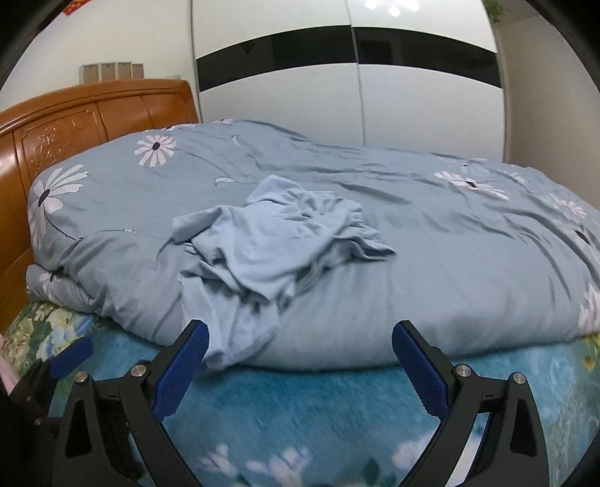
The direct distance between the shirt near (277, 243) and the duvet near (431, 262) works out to 0.163m.
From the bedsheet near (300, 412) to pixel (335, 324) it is 0.081m.
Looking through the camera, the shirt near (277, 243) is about 0.237m away.
